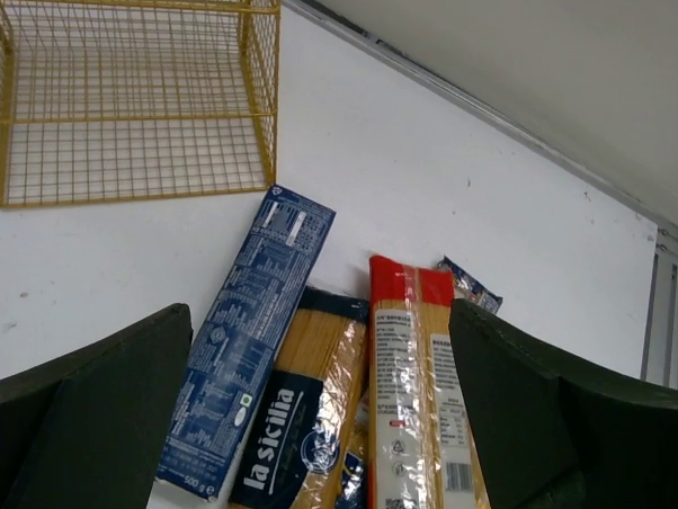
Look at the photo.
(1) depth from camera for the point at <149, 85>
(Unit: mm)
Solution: 497 mm
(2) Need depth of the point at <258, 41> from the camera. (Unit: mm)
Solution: 544 mm
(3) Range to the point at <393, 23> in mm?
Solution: 603 mm
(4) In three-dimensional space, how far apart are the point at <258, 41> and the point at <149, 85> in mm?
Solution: 144 mm
